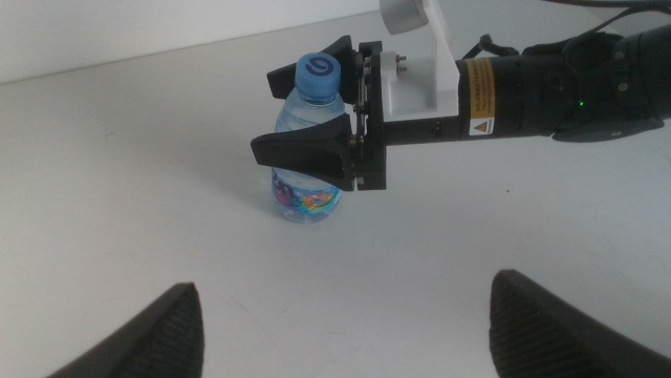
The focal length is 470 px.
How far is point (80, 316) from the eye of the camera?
0.363 m

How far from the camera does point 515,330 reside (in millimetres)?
105

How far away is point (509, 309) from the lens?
108mm

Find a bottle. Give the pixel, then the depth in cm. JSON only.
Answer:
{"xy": [310, 112], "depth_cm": 34.1}

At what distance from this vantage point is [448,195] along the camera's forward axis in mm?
477

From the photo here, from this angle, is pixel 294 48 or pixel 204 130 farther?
pixel 294 48

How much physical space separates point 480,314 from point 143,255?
28.7 centimetres

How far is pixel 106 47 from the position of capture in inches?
21.60

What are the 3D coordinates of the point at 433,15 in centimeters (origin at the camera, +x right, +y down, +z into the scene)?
(5.5, -9.7, 26.7)

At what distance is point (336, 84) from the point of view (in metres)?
0.331

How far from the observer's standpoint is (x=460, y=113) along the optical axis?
12.00 inches

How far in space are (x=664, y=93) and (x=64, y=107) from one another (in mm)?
532

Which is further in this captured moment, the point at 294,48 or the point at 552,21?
the point at 552,21

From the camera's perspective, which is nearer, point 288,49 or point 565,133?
point 565,133

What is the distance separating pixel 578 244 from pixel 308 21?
42.9 cm

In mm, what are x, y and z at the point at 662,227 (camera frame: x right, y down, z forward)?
(324, 38, 472)

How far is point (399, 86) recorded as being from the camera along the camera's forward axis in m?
0.310

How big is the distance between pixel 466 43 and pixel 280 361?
49.4 centimetres
